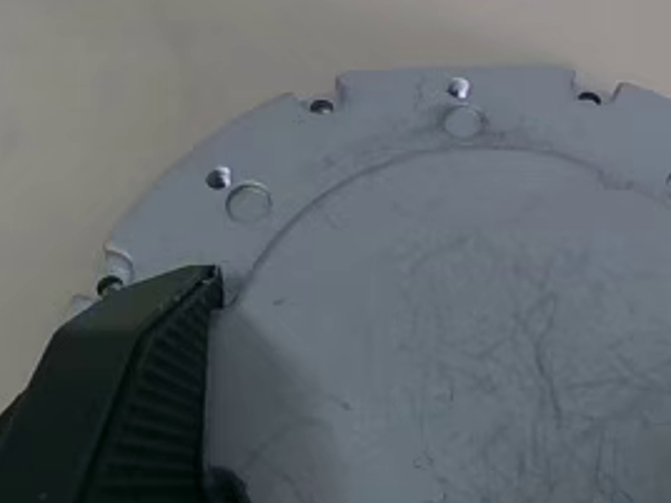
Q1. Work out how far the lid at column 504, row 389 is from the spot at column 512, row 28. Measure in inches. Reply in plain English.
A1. The segment joining the lid at column 504, row 389 and the spot at column 512, row 28 has a length of 3.3 in.

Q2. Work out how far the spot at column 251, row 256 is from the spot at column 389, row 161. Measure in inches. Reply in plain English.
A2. The segment joining the spot at column 251, row 256 and the spot at column 389, row 161 has a length of 0.7 in.

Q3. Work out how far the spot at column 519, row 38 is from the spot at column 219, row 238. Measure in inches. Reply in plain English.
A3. The segment joining the spot at column 519, row 38 and the spot at column 219, row 238 has a length of 2.9 in.

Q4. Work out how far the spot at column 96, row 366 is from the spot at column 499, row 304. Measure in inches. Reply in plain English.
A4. The segment joining the spot at column 96, row 366 and the spot at column 499, row 304 has a length of 1.5 in.

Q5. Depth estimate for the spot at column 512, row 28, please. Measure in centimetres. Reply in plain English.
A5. The spot at column 512, row 28 has a depth from the camera of 15.7 cm.

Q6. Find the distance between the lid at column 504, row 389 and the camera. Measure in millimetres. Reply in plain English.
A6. Measured from the camera, the lid at column 504, row 389 is 90 mm away.

